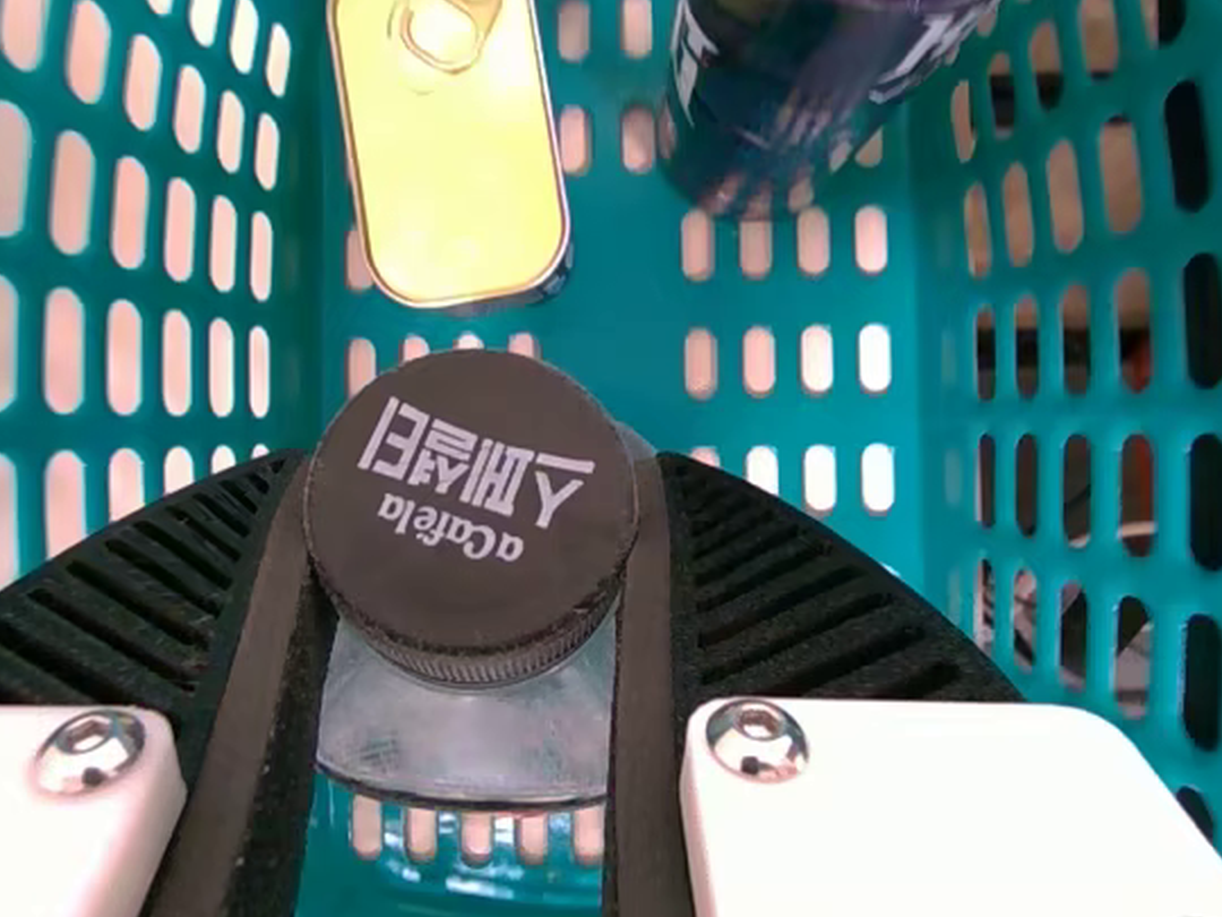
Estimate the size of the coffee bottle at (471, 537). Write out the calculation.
Actual size ≈ 5.8 cm
Edges: (471, 352), (471, 807)
Apparent size = 807 − 352 = 455 px
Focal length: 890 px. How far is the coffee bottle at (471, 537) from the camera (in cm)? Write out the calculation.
Distance from the camera = focal length × actual size ÷ apparent size = 890 × 5.8 ÷ 455 = 11.3 cm
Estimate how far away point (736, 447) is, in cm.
27.7
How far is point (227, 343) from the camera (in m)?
0.239
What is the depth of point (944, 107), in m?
0.255
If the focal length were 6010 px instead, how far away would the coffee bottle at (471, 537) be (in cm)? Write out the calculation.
Distance from the camera = focal length × actual size ÷ apparent size = 6010 × 5.8 ÷ 455 = 76.6 cm
